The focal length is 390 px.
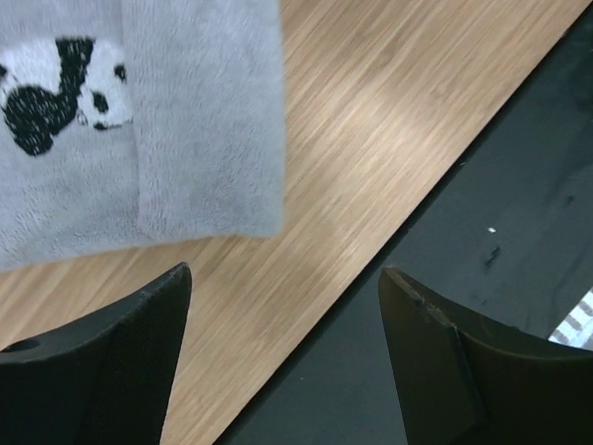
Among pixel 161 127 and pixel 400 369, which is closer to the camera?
pixel 400 369

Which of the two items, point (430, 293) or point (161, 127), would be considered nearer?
point (430, 293)

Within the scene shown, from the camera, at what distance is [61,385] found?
2.50 inches

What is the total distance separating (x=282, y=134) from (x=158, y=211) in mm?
73

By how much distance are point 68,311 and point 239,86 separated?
0.466 feet

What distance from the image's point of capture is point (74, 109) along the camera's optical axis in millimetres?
173

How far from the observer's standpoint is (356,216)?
207 mm

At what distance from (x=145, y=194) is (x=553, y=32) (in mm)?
228

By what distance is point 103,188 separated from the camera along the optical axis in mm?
187

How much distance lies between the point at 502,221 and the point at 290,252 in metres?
0.12

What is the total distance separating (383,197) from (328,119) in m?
0.05

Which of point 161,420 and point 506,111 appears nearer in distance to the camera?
point 161,420

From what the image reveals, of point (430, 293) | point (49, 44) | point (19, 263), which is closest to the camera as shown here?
point (430, 293)

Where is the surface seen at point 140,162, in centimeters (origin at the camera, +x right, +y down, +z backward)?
(-7.3, -2.8, -18.3)

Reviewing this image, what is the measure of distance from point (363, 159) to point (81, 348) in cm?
16.1

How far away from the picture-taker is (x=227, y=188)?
0.20m

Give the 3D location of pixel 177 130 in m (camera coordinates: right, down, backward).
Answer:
(-0.056, -0.043, -0.183)

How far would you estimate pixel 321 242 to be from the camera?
0.21 meters

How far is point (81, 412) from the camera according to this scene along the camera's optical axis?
0.07 m

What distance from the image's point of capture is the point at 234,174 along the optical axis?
196mm

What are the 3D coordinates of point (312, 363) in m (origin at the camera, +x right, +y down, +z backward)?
(0.009, 0.077, -0.212)

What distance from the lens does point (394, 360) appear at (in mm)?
130

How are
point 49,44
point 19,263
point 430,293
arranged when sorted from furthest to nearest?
point 19,263, point 49,44, point 430,293
